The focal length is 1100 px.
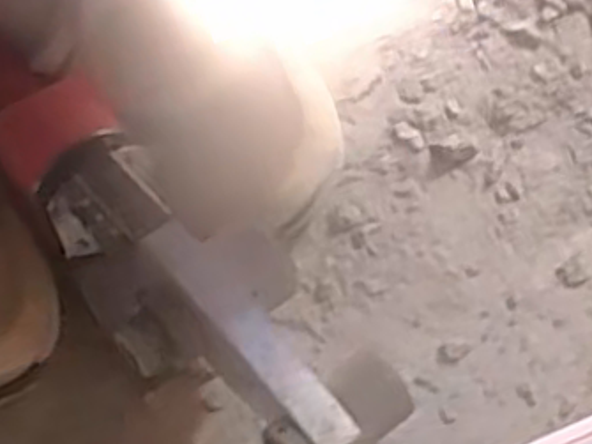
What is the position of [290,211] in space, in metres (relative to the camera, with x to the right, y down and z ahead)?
(-0.002, -0.005, 0.526)

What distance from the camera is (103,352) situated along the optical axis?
0.53 m

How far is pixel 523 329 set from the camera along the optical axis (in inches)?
20.83

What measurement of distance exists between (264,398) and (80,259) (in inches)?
5.64

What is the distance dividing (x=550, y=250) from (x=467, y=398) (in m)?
0.09

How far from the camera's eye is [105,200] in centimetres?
47.0

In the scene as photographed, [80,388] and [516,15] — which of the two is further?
[516,15]

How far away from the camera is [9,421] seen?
0.52 meters

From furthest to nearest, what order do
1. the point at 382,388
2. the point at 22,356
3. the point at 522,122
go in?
1. the point at 522,122
2. the point at 22,356
3. the point at 382,388

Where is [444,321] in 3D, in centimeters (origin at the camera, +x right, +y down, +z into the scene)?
(7.3, 4.9, 53.5)

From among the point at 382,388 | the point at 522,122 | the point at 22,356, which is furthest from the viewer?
the point at 522,122

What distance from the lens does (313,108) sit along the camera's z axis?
54.9 cm

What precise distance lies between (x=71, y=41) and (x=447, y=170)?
0.652 feet

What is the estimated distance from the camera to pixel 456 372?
52.1cm

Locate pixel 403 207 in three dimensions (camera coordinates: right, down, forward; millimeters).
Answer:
(56, -7, 563)

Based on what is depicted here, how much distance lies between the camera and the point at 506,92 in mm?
588

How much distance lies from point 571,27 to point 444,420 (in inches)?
9.38

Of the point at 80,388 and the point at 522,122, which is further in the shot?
the point at 522,122

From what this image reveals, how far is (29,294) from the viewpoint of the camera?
50.0cm

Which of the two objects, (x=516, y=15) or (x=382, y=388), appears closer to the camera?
(x=382, y=388)

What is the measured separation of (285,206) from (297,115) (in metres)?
0.04

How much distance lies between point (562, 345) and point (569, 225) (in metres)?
0.07

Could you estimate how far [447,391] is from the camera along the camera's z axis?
1.694ft
